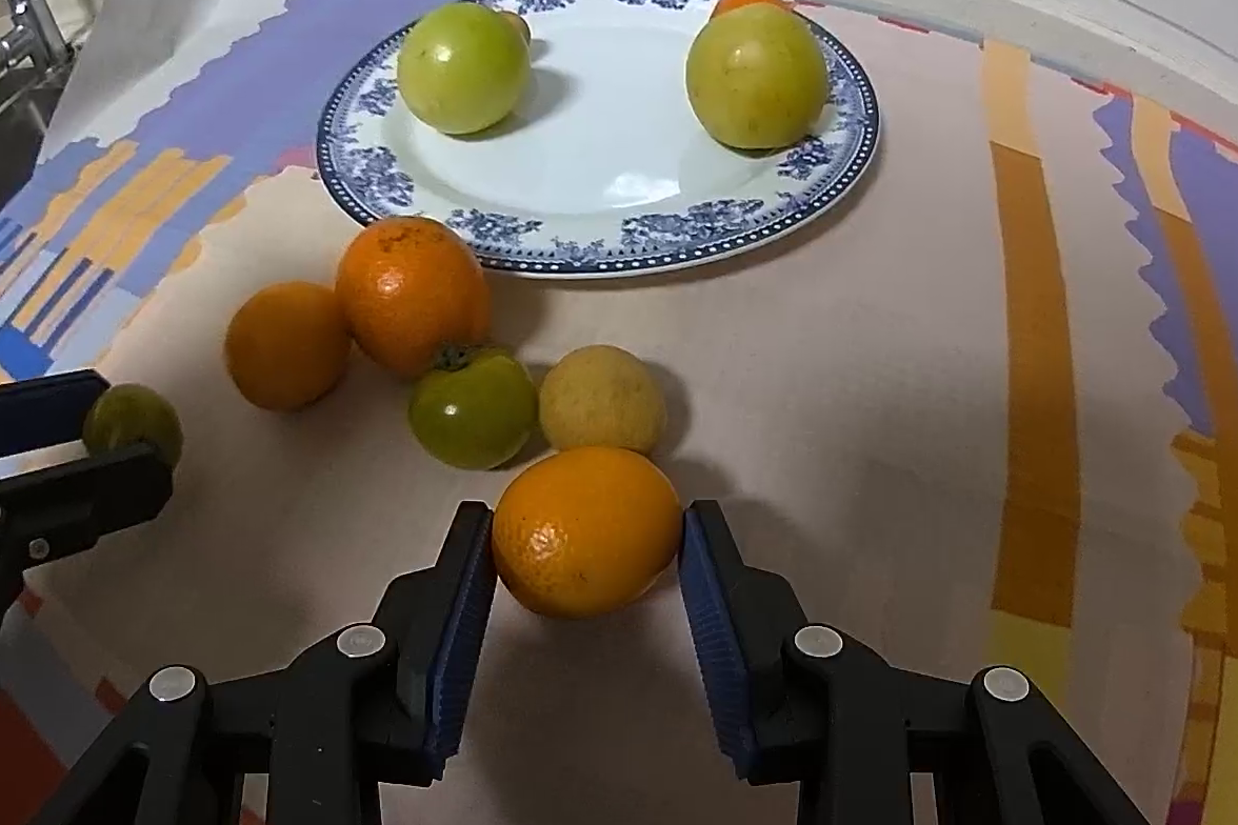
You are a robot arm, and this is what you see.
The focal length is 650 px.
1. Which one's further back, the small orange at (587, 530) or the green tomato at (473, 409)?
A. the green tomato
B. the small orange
A. the green tomato
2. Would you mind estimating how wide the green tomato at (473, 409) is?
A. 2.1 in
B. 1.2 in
B. 1.2 in
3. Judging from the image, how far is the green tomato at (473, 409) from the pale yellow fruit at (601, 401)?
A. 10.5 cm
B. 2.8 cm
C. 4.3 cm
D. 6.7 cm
B. 2.8 cm
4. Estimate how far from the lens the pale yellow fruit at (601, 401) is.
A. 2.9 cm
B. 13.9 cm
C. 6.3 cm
B. 13.9 cm
